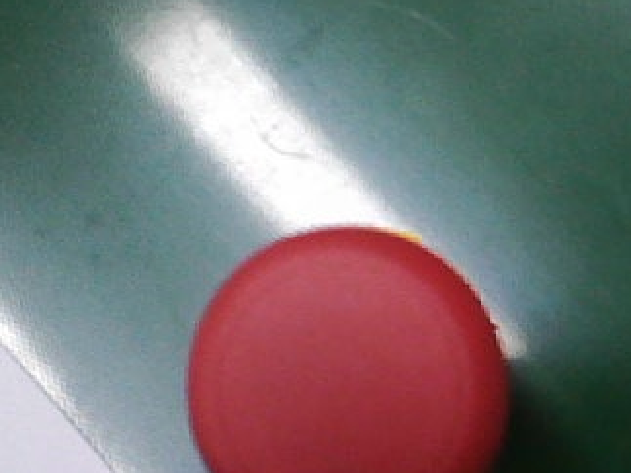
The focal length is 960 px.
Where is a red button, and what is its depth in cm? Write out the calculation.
Pixel: (348, 374)
Opposite edges: (188, 391), (506, 391)
Apparent size = 506 - 188 = 318 px
Real size ~ 3.8 cm
Distance = focal length * real size / apparent size = 960 * 3.8 / 318 = 11.5 cm
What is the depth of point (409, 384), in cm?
11.2
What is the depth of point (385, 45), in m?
0.192
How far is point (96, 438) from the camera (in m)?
0.188
